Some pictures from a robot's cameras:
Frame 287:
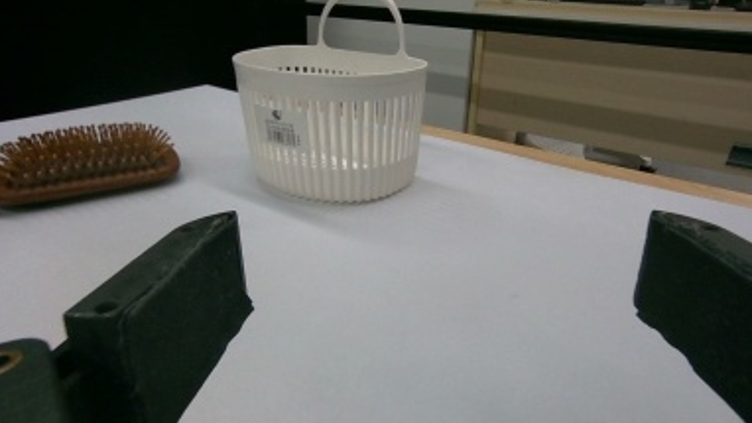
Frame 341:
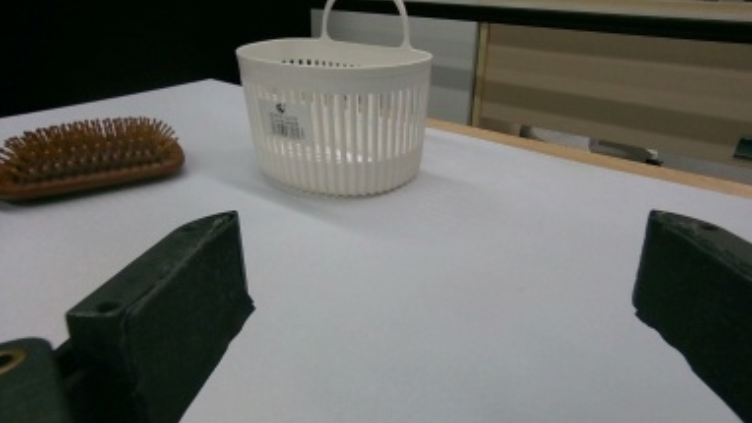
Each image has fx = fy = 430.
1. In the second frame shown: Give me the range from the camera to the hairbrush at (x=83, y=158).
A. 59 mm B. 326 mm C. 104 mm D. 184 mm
B. 326 mm
